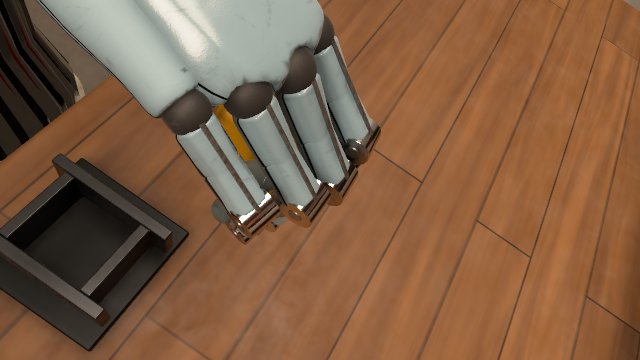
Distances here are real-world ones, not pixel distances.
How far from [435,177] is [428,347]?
0.253m

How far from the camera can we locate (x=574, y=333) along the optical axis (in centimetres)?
64.4

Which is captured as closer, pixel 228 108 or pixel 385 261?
pixel 228 108

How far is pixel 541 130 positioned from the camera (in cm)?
81.2

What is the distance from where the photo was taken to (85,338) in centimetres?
45.9

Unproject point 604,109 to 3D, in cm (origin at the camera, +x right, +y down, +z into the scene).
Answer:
(56.5, -14.0, 89.2)

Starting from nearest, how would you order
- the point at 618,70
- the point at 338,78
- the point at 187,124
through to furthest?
1. the point at 187,124
2. the point at 338,78
3. the point at 618,70

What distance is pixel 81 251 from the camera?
49.4 cm

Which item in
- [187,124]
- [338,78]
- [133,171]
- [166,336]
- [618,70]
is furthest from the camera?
[618,70]

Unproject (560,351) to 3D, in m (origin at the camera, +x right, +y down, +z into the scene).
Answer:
(0.335, 0.239, 0.625)

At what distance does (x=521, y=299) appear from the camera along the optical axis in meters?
0.643

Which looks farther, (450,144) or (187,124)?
(450,144)

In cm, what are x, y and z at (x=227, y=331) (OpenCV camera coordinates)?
(-10.6, 17.3, 51.2)

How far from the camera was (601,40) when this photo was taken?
0.997m

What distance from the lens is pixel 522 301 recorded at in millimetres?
642

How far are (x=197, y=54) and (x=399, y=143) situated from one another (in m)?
0.585

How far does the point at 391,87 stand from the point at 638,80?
24.10 inches

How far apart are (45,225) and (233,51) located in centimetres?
44.1

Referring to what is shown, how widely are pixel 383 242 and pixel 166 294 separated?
287 mm

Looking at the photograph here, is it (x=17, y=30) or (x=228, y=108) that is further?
(x=17, y=30)

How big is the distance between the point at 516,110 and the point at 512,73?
8.9 cm

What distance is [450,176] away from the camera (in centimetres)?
70.5

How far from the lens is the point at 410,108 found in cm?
74.3
